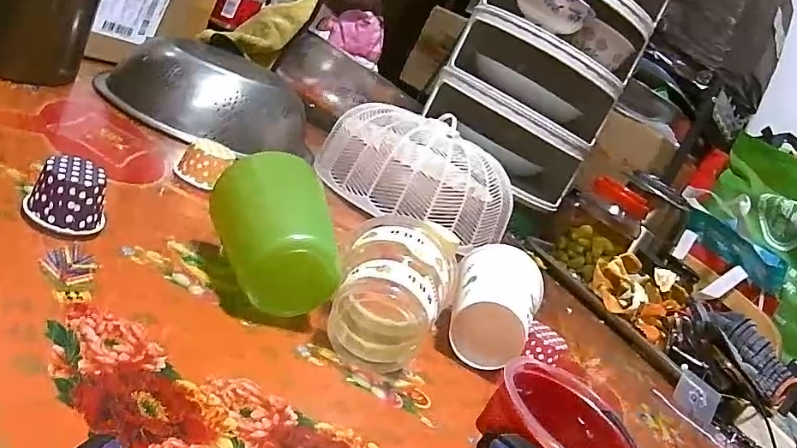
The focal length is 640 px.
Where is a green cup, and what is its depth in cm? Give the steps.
Pixel: (269, 210)
Opposite edges: (223, 252), (329, 217)
Size in the image = sqrt((329 - 223)^2 + (252 - 217)^2) = 112 px
True size ≈ 6.1 cm
Depth = focal length * true size / size in the image = 640 * 6.1 / 112 = 34.9 cm
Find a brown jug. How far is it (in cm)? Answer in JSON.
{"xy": [21, 12], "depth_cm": 49.1}
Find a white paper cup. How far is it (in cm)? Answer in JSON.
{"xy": [498, 298], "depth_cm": 39.4}
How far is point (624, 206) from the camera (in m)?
0.714
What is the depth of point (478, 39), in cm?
77.6
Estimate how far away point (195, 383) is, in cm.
27.8
